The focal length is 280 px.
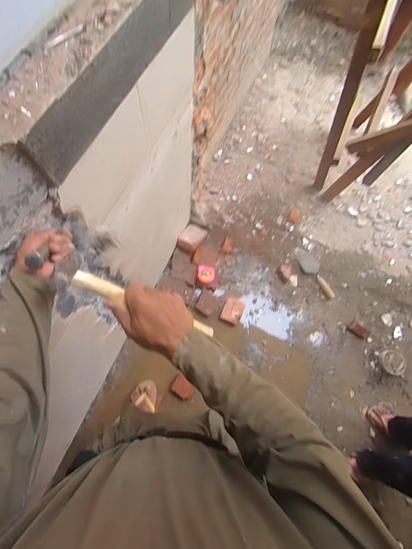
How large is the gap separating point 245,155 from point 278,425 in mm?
1585

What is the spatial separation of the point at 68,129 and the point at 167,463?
480 mm

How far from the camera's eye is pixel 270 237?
1.52 meters

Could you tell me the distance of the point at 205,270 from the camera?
1.41 metres

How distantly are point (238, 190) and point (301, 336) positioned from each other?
85.8 cm

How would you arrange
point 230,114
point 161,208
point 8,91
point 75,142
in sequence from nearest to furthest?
point 8,91, point 75,142, point 161,208, point 230,114

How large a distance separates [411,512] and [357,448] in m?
0.33

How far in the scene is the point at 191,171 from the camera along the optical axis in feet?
3.68

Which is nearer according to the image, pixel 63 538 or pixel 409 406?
pixel 63 538

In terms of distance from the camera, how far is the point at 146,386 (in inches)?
48.35

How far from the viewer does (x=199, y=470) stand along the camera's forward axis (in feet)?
1.04

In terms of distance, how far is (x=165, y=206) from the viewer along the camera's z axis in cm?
101.0

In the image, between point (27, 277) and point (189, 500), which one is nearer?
point (189, 500)

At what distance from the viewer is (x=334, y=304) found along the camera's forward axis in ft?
4.82

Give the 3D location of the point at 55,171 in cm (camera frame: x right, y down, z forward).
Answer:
(-23.1, -15.9, 42.8)

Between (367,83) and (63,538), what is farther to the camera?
(367,83)

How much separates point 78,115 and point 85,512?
491 millimetres

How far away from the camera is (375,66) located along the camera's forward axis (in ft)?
6.18

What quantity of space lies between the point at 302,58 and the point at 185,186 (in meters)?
1.55

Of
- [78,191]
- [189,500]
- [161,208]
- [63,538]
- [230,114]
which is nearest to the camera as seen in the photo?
[63,538]

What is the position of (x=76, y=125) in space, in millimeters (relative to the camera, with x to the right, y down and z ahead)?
(-200, -230, 428)

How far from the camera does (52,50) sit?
1.268 feet

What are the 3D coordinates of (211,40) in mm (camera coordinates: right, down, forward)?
(21, -859, 1021)
